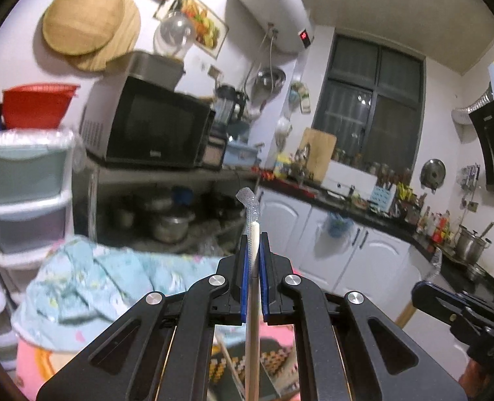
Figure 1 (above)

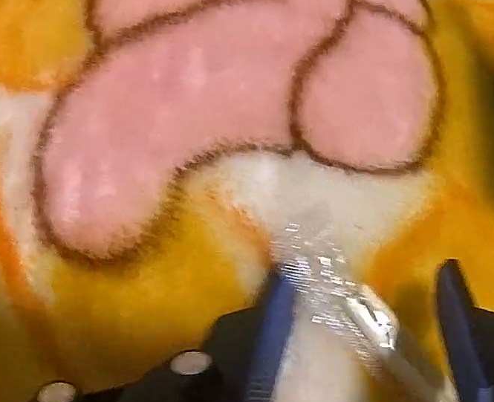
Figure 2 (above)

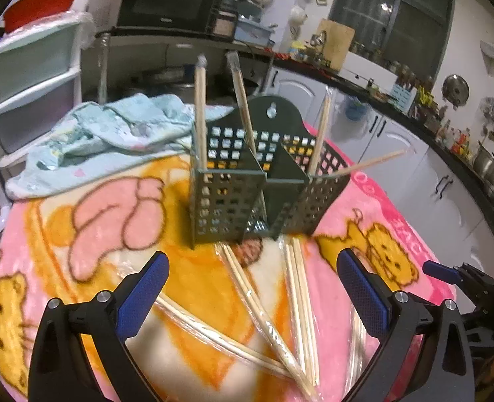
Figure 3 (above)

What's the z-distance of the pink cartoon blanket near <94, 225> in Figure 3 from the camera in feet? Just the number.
0.7

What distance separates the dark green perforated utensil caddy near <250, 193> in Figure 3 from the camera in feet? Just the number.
0.6

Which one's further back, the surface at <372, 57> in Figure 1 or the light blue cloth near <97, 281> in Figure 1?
surface at <372, 57> in Figure 1

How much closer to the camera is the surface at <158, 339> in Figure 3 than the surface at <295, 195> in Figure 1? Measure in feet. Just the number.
4.1

